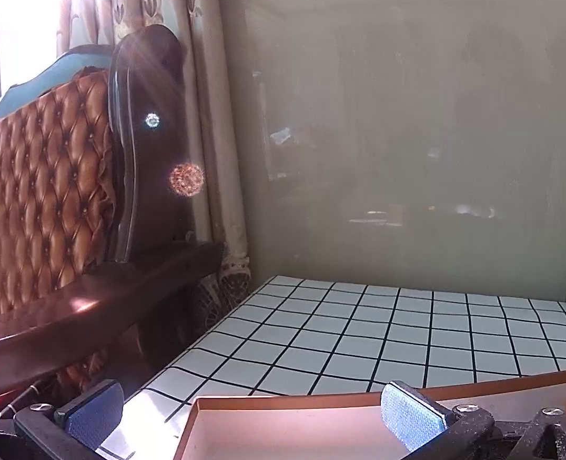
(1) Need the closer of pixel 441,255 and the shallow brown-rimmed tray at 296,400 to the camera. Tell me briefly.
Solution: The shallow brown-rimmed tray at 296,400 is nearer the lens.
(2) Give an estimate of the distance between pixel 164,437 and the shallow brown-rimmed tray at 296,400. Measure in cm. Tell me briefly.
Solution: Best guess: 11.2 centimeters.
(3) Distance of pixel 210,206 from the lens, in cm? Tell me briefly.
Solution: Its depth is about 61.3 centimeters.
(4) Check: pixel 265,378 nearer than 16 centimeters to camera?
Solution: Nope.
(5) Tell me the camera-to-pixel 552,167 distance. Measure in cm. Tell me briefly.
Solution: Roughly 45.0 centimeters.
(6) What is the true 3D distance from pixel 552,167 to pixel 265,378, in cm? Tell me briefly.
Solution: That's roughly 46.8 centimeters.
